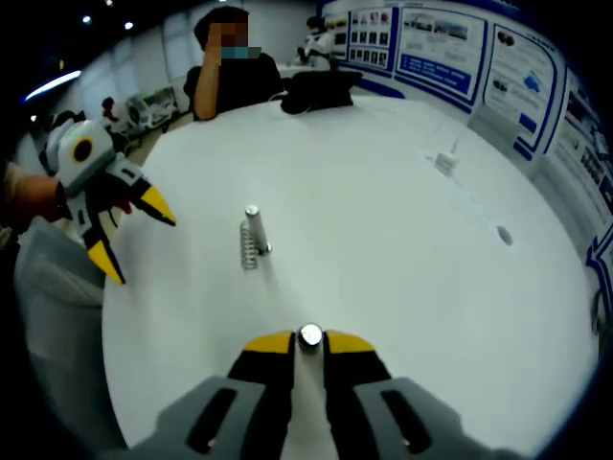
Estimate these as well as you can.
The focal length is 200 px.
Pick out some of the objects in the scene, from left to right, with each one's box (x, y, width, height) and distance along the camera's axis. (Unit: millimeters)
1. metal spring: [239, 219, 19, 51]; 194 mm
2. black bag: [281, 71, 81, 43]; 420 mm

